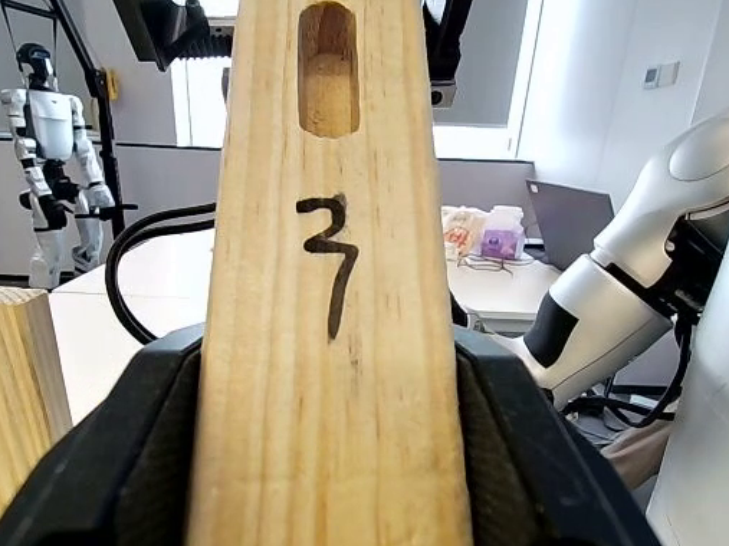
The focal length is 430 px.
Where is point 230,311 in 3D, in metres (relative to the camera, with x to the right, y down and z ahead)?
(-0.024, 0.007, 0.077)

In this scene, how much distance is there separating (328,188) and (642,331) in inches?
12.15

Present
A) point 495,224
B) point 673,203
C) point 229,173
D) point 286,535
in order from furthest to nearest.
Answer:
point 495,224
point 673,203
point 229,173
point 286,535

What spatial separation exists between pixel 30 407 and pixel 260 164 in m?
0.157

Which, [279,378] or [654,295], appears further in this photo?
[654,295]

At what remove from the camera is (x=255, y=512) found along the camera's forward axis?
6.5 centimetres

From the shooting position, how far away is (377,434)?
0.070 m

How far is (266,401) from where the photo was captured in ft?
0.234

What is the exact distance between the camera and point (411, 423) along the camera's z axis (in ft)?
0.234

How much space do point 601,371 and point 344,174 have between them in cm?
31.5

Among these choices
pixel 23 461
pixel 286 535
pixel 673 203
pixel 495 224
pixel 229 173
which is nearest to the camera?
pixel 286 535

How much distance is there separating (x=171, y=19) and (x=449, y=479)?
14.5cm

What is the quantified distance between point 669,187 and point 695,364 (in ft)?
0.498

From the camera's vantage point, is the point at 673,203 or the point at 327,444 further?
the point at 673,203

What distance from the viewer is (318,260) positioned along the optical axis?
8.2cm

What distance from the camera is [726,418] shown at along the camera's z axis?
0.558 feet

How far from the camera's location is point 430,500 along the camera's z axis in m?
0.067

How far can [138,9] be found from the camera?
0.398 ft

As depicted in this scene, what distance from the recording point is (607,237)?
1.113 ft

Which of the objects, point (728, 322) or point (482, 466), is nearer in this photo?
point (482, 466)

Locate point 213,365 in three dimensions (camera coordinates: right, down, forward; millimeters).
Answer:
(-26, 16, 73)

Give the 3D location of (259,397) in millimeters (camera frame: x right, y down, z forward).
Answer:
(-18, 21, 71)

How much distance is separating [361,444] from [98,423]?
0.128ft
